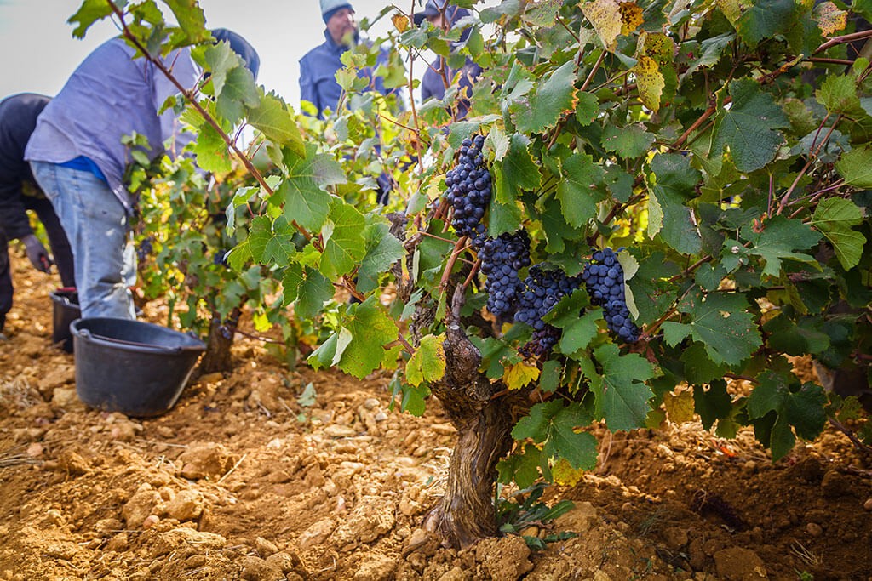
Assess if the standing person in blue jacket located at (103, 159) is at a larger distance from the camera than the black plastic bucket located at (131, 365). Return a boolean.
True
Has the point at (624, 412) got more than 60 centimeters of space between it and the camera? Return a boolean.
True
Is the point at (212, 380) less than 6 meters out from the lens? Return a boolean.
True
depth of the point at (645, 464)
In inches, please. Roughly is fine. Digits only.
65
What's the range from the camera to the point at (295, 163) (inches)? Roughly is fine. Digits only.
43
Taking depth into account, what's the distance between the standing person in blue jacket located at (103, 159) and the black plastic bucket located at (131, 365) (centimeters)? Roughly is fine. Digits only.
78
